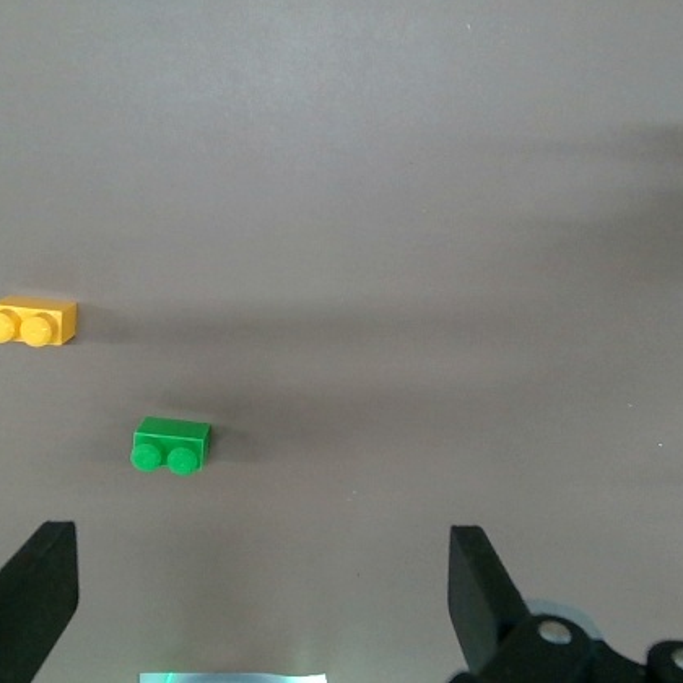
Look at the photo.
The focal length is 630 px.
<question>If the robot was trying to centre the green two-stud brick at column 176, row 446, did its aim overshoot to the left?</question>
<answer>no</answer>
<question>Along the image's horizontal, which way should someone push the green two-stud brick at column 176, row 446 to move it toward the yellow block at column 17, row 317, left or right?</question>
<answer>left</answer>
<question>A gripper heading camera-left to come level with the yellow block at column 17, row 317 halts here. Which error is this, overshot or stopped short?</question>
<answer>stopped short</answer>
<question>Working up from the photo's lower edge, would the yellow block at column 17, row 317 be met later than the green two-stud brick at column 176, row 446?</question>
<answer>yes</answer>
